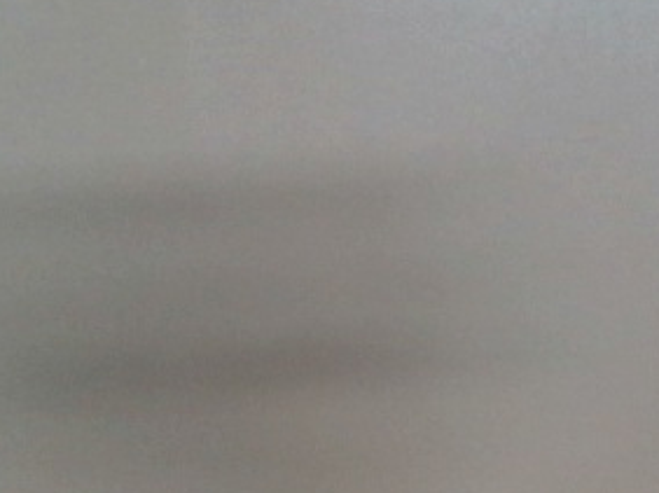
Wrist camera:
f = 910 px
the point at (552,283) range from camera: 58.7 cm
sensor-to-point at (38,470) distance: 66.1 cm
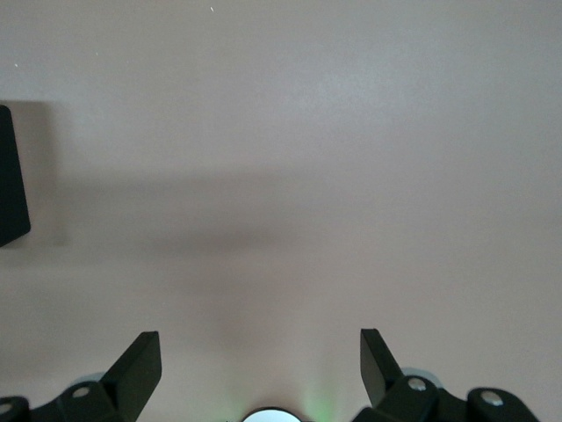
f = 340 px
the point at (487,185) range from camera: 57.0 cm
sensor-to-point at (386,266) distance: 61.2 cm
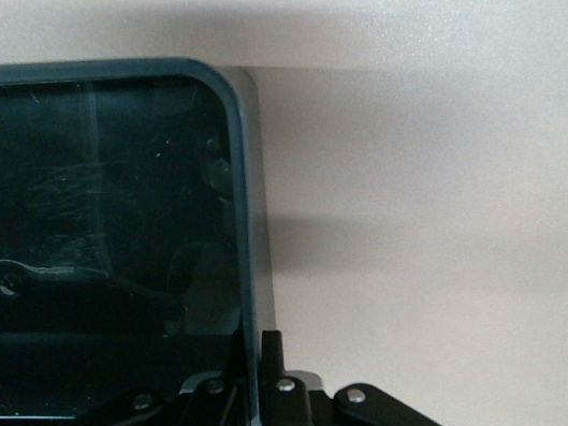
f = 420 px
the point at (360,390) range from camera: 11.2 cm
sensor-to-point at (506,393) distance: 25.8 cm
